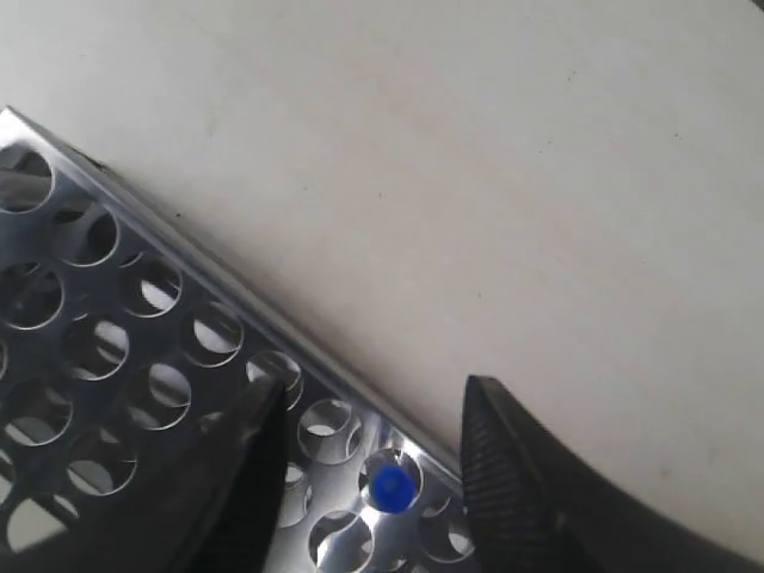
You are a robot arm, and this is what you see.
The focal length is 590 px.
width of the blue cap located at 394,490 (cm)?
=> 1.2 cm
